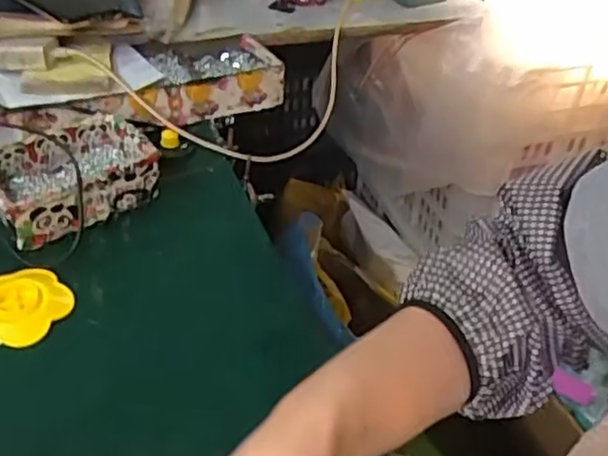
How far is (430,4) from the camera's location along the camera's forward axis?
3.092 ft

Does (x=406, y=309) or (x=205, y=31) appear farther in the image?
(x=205, y=31)

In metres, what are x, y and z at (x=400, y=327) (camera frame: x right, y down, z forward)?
(0.051, 0.052, 0.353)

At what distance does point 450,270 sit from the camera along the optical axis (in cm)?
37.6

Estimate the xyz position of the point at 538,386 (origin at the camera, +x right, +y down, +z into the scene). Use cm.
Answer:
(12.9, 8.7, 37.0)

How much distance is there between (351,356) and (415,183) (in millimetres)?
652

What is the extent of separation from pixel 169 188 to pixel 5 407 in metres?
0.28

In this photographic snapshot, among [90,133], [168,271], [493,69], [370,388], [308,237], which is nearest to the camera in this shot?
[370,388]

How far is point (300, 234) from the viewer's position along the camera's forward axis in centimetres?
98.6

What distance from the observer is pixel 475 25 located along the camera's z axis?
861 mm

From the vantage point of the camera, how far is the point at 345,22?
35.35 inches

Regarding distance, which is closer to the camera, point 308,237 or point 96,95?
point 96,95

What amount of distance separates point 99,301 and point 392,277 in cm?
69.6

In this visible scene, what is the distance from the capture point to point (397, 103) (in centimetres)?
103.6

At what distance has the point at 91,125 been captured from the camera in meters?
0.66

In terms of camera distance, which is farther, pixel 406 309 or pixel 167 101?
pixel 167 101

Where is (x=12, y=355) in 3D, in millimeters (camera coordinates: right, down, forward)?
(-219, 96, 495)

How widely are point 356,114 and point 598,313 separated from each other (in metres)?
0.72

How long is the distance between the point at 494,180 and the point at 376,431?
714 mm

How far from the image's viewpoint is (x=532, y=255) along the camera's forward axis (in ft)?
1.23

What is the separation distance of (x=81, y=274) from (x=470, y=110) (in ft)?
1.79

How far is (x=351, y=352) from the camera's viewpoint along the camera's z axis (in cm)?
32.9

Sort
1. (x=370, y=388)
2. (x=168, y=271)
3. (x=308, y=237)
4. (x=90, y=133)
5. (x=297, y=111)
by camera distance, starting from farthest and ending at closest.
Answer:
(x=297, y=111)
(x=308, y=237)
(x=90, y=133)
(x=168, y=271)
(x=370, y=388)
